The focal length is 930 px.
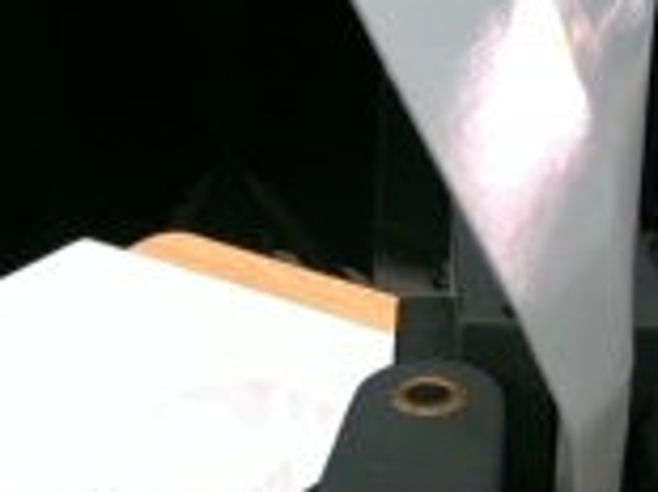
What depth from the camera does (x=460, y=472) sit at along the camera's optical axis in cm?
6.5

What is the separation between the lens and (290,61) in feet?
5.191

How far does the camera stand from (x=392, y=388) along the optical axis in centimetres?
7.6

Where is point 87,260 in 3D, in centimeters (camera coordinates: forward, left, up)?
(65.9, 16.2, -0.9)

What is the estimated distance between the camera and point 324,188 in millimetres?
1660

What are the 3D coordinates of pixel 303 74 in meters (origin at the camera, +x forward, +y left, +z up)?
(1.576, 0.037, 0.292)

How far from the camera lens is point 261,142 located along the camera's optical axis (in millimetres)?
1672

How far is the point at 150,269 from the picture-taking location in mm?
644

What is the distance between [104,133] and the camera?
1.409 metres

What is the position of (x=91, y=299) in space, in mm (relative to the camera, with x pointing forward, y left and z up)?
(613, 148, -33)

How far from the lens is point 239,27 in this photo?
1534mm

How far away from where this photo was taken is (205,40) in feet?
4.887

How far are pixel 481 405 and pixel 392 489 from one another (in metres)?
0.013
